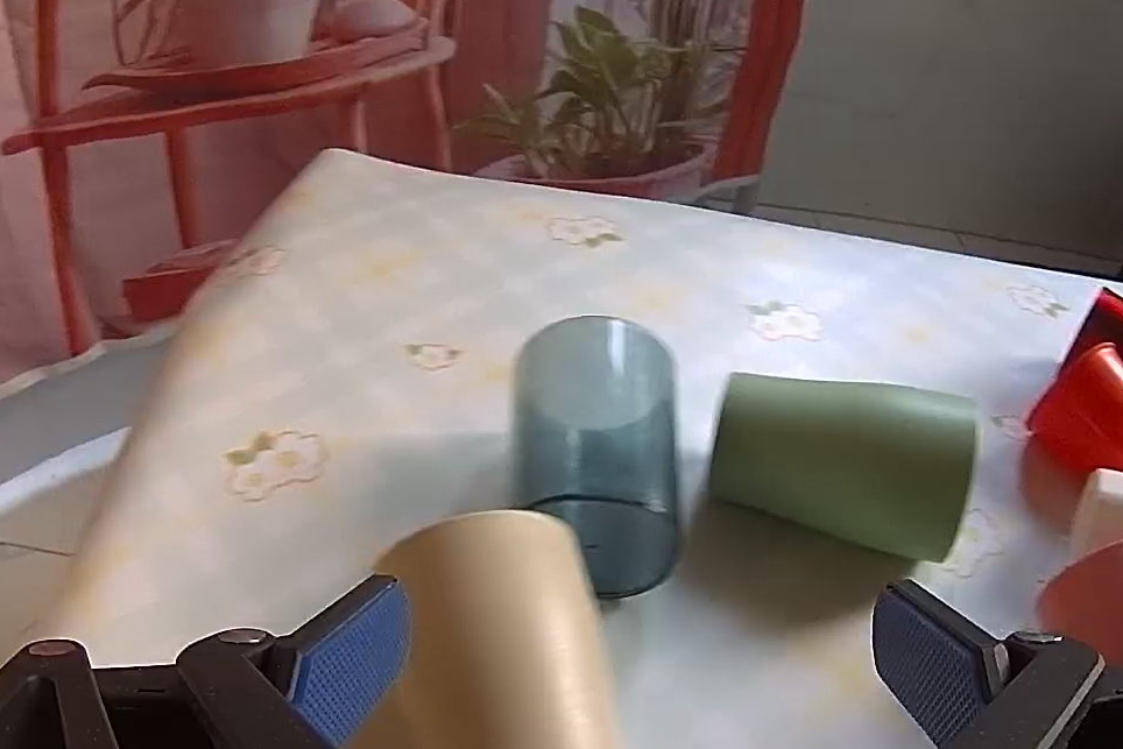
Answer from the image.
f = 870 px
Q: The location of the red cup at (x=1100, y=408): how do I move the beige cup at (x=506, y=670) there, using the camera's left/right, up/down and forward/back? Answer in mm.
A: 265 mm to the right, 69 mm up, 154 mm forward
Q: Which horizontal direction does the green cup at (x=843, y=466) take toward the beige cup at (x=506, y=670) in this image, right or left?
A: left
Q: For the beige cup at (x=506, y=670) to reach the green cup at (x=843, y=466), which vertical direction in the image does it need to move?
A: up
